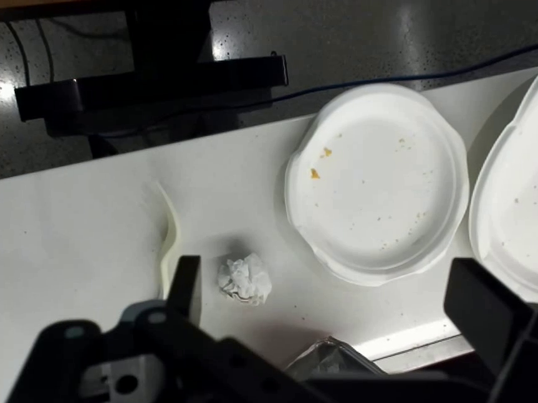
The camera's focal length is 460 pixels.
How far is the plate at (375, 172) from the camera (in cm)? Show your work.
True span ≈ 14.6 cm
Opposite edges: (316, 117), (441, 256)
Span in the image = √((441 − 316)² + (256 − 117)²) = 187 px
Distance from the camera = focal length × true span ÷ span in the image = 460 × 14.6 ÷ 187 = 35.9 cm
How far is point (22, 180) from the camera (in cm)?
31.0
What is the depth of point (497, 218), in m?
0.376
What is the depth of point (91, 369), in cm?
10.0
